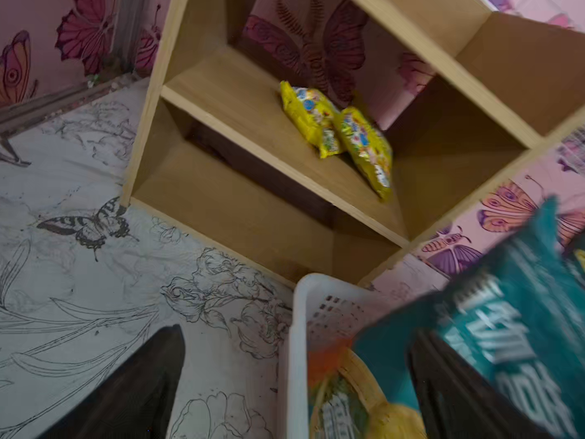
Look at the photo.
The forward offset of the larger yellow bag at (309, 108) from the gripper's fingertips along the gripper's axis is 27.3 centimeters.
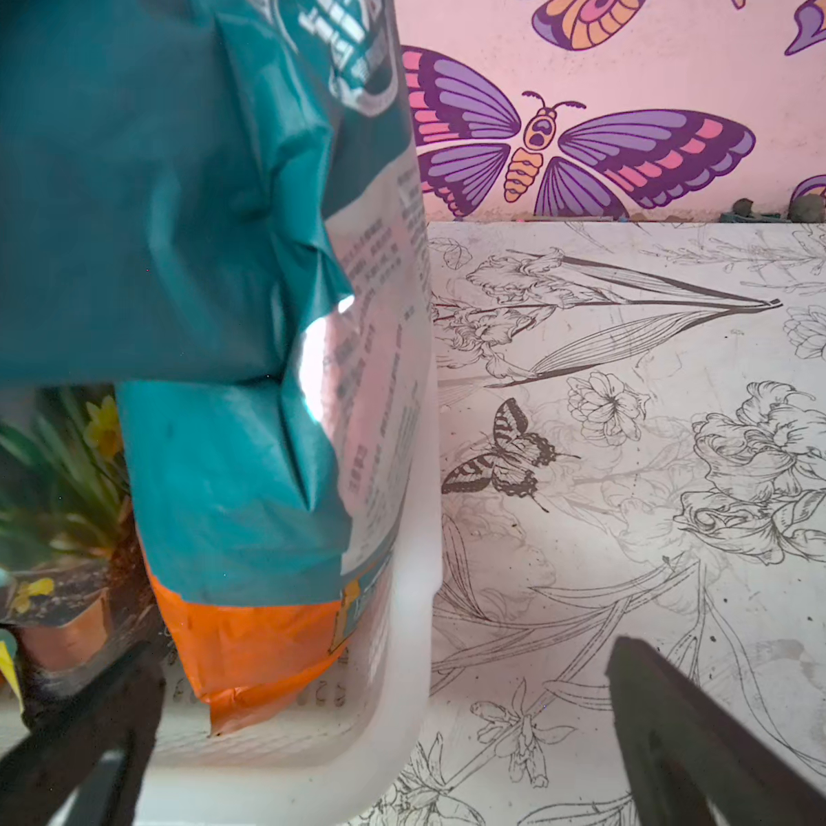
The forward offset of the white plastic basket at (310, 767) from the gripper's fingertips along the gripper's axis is 1.3 centimeters.
